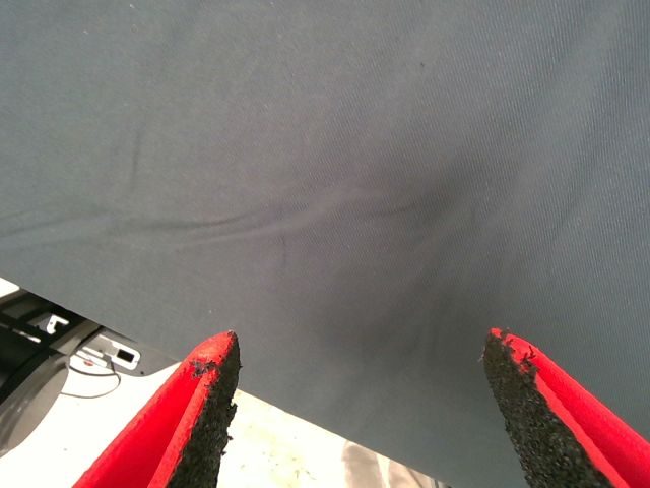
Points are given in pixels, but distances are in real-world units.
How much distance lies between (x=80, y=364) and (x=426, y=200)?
42.83 inches

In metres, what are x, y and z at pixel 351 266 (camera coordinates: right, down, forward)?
(0.012, 0.007, 0.192)

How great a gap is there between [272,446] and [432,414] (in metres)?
1.567

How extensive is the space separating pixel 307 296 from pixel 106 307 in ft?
0.352

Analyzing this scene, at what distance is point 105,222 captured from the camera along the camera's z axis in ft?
0.614

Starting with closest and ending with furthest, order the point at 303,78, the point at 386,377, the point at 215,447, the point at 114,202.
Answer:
1. the point at 215,447
2. the point at 303,78
3. the point at 114,202
4. the point at 386,377

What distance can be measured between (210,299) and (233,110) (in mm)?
94

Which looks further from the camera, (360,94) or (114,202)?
(114,202)

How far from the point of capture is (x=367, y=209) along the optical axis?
180mm

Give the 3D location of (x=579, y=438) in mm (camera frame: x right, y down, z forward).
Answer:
(42, 31, 64)

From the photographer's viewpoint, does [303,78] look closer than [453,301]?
Yes

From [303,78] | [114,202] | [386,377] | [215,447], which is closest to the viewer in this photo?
[215,447]

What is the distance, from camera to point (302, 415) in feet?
0.753

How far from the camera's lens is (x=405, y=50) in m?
0.154

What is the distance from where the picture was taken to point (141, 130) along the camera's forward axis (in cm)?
17.0

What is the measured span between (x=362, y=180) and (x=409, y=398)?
0.418 feet

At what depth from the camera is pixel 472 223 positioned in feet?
0.594

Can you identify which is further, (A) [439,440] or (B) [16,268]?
(A) [439,440]

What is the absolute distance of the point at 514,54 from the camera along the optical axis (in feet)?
0.504

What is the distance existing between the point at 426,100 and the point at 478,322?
113 millimetres

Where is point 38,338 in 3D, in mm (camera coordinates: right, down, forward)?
(-394, 117, 525)

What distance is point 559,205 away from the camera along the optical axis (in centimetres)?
17.6

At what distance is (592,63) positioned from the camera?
0.154 metres
